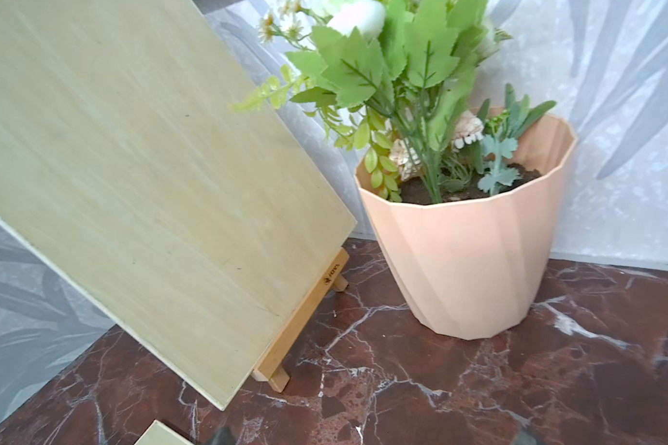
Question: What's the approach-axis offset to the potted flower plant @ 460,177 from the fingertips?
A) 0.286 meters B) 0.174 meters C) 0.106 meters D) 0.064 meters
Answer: A

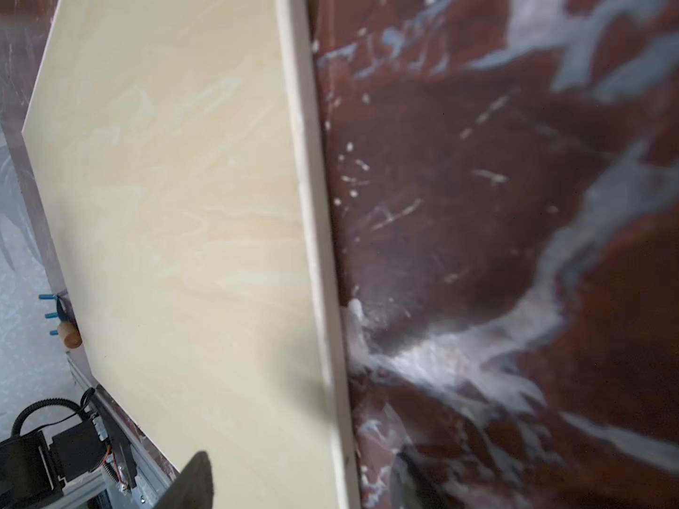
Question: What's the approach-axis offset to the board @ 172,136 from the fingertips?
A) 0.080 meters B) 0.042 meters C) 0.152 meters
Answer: A

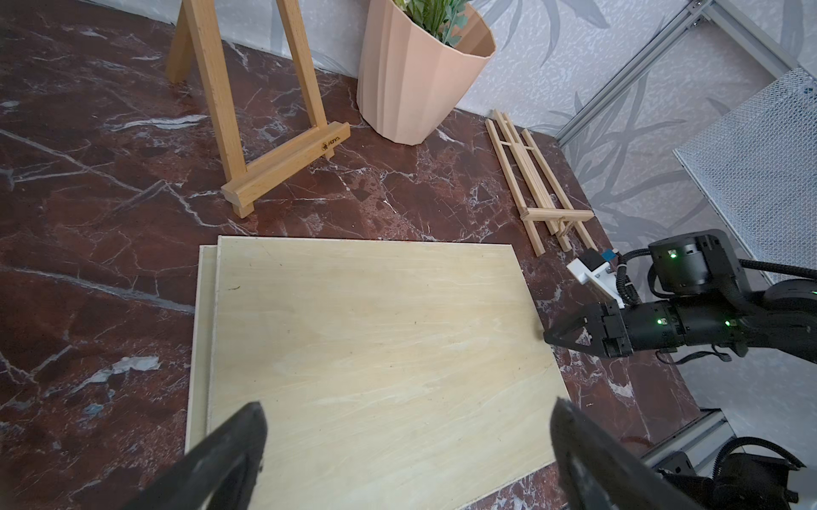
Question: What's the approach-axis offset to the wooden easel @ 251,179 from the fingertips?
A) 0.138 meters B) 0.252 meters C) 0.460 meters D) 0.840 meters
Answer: B

